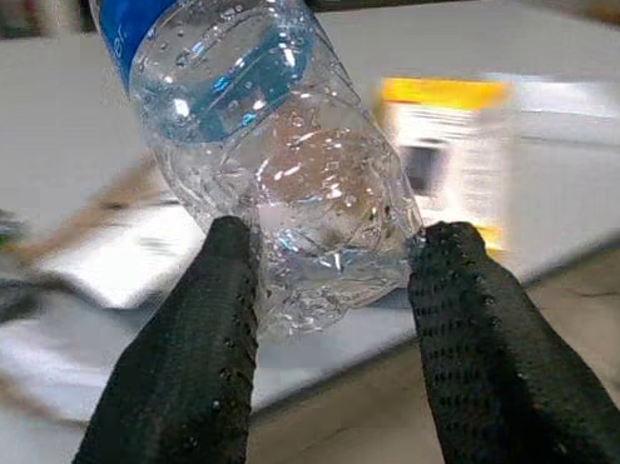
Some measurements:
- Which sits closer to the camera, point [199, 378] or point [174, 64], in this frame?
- Point [199, 378]
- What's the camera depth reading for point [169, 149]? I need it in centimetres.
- Approximately 11.7 centimeters
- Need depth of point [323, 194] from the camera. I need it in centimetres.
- Approximately 10.1 centimeters
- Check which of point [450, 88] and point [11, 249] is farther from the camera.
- Point [450, 88]
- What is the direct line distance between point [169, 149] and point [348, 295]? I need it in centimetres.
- Approximately 5.3 centimeters
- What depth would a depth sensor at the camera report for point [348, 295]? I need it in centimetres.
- Approximately 11.2 centimeters
